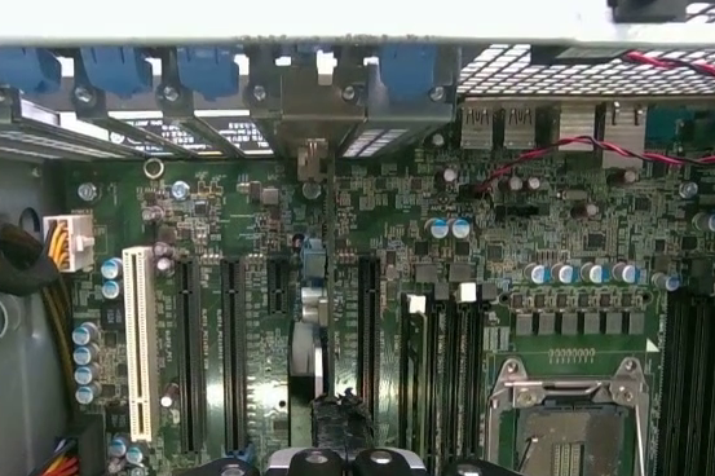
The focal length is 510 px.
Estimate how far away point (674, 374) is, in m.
0.235
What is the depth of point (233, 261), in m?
0.229
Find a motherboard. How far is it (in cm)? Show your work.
Position in the image: (488, 318)
Opposite edges: (72, 295), (668, 320)
Span in the image = √((668 − 72)² + (320 − 295)²) = 597 px
Physical span ≈ 27.5 cm
Distance = focal length × physical span ÷ span in the image = 510 × 27.5 ÷ 597 = 23.5 cm
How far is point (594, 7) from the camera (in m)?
0.076
